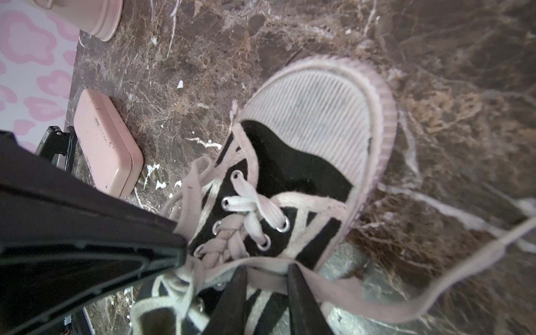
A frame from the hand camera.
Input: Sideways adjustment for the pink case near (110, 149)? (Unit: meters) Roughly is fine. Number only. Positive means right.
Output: -0.19
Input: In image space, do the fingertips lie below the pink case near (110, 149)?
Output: yes
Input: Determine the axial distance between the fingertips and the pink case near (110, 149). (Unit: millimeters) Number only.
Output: 152
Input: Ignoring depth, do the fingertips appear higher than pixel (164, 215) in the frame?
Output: no
